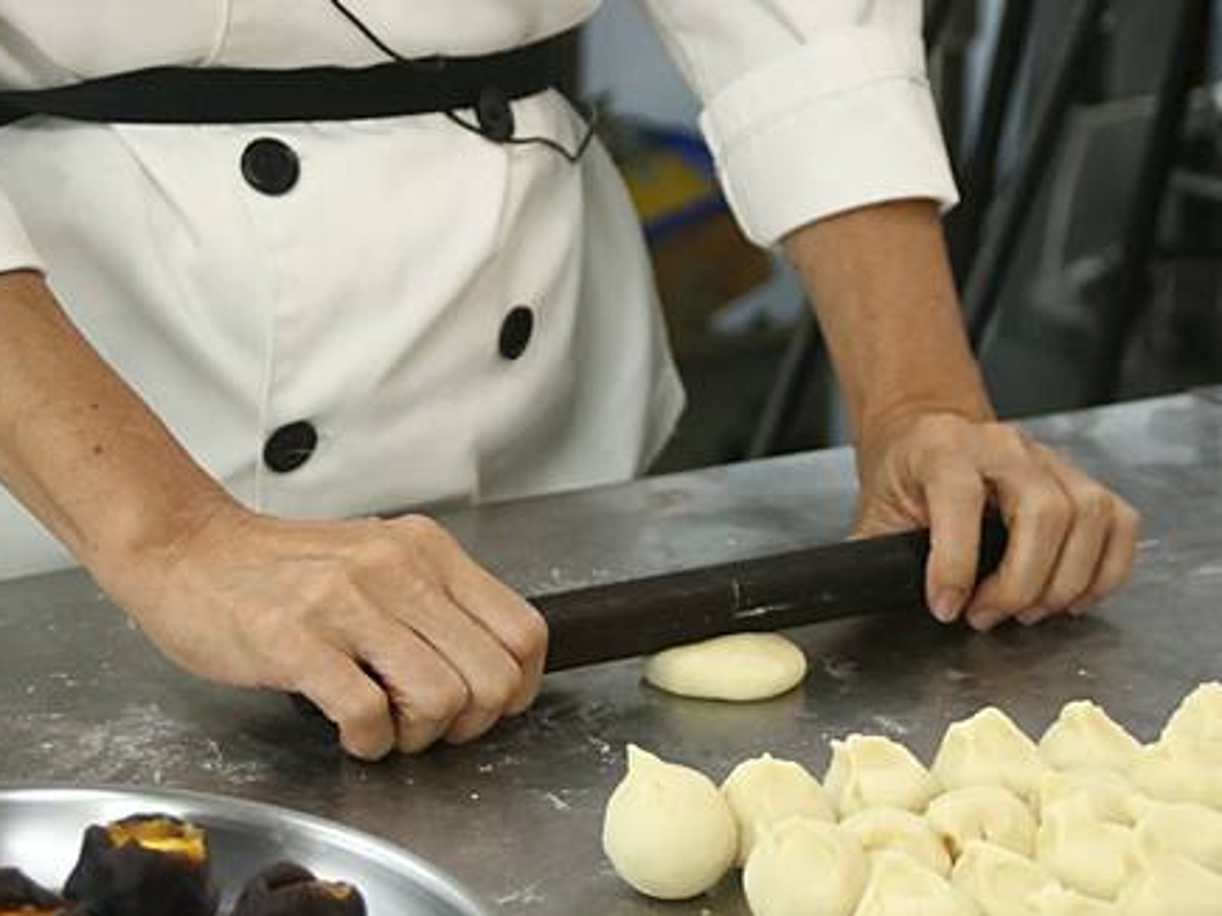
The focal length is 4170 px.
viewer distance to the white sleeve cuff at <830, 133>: 2.09 metres
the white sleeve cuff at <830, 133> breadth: 0.11 metres
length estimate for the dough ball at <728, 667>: 0.07 metres
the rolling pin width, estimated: 0.03 metres
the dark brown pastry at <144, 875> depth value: 1.54 metres
